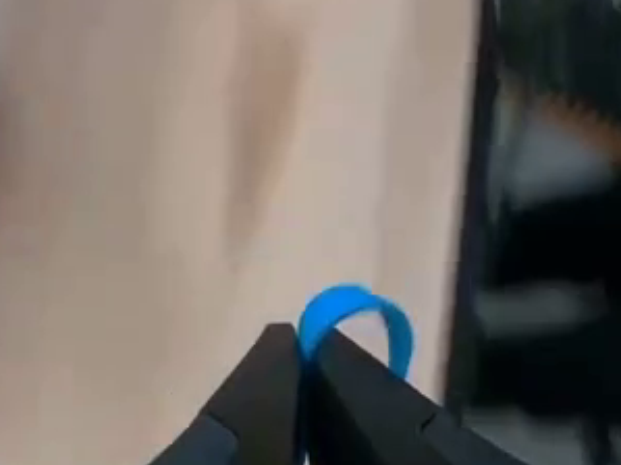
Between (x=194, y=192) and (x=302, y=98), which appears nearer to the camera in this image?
(x=194, y=192)

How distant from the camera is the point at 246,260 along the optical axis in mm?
266

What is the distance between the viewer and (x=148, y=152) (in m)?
0.243

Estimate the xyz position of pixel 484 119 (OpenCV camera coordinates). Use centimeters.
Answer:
(8.8, -5.8, 35.6)

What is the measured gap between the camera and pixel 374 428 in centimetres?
7.1

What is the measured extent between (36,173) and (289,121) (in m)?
0.109

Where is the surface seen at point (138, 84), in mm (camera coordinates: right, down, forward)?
(-64, -54, 242)

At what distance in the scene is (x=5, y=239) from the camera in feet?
0.691

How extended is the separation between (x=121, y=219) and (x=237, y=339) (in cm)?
6.6

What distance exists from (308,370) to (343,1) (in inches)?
9.74

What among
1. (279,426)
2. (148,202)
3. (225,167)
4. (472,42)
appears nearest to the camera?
(279,426)

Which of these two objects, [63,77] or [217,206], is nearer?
[63,77]

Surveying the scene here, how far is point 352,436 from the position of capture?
0.241 ft

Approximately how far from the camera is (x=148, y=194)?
0.794ft

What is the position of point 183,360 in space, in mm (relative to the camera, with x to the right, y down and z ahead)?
(-48, 48, 247)

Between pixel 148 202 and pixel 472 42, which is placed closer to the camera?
pixel 148 202

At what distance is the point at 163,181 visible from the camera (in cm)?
24.6

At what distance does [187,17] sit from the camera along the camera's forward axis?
0.257 m

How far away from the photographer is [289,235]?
0.918 feet

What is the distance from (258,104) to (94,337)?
11.3 centimetres

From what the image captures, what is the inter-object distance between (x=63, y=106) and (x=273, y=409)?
0.598 feet

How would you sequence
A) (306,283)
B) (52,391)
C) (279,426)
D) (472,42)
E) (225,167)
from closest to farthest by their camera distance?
(279,426) < (52,391) < (225,167) < (306,283) < (472,42)

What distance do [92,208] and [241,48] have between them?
91 mm
